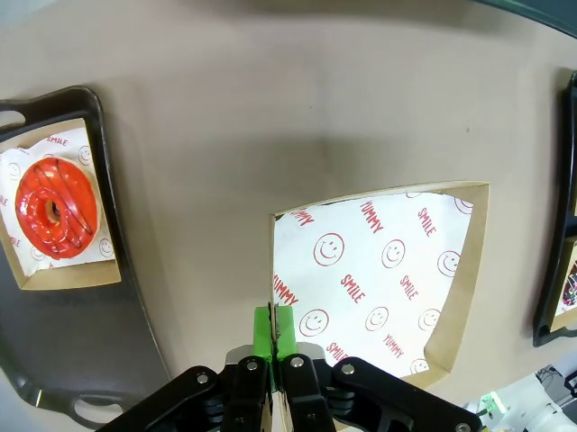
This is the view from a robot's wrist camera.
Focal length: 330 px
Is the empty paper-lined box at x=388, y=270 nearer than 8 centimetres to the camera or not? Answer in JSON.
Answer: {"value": false}
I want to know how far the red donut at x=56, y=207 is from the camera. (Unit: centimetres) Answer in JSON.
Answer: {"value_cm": 24.3}
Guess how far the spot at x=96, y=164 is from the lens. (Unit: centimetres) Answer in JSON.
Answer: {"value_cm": 24.4}
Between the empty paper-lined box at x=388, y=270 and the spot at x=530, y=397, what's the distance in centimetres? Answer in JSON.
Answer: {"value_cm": 72.0}
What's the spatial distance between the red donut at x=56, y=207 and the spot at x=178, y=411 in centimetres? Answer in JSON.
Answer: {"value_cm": 24.5}
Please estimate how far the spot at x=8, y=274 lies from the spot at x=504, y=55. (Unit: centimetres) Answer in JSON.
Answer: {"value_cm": 61.9}
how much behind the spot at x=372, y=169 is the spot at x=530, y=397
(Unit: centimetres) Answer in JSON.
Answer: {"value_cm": 21.9}
